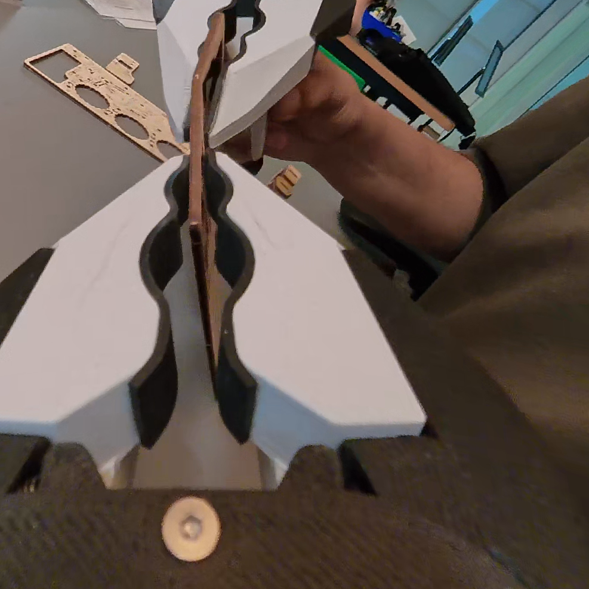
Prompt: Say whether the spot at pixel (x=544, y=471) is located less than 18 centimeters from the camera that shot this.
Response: Yes.

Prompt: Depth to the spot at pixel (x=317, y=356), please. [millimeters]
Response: About 79 millimeters.

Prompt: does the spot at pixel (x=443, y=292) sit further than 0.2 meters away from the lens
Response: Yes.

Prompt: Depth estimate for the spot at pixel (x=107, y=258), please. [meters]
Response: Roughly 0.087 meters.

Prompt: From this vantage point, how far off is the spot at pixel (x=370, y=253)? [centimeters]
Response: Its depth is about 56.0 centimeters.

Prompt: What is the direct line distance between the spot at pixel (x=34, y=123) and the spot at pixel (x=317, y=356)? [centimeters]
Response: approx 30.0 centimeters

